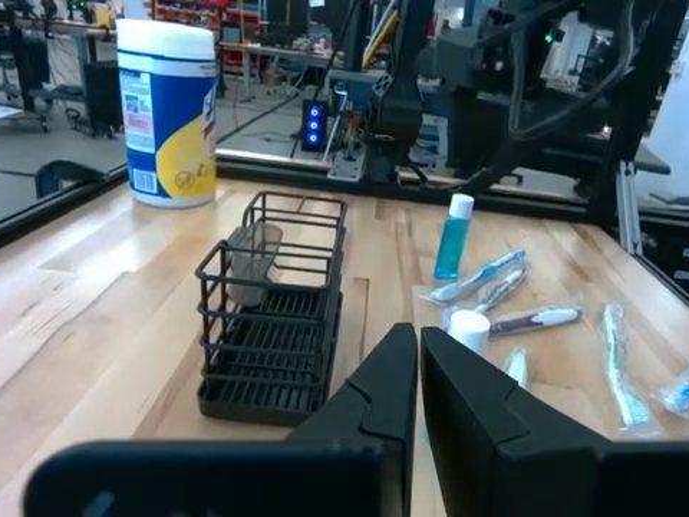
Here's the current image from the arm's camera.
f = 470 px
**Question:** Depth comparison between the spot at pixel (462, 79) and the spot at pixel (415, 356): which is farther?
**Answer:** The spot at pixel (462, 79).

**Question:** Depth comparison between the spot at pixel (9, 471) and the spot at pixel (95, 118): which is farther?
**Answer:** The spot at pixel (95, 118).

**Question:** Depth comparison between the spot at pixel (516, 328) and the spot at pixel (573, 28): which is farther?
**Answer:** The spot at pixel (516, 328).

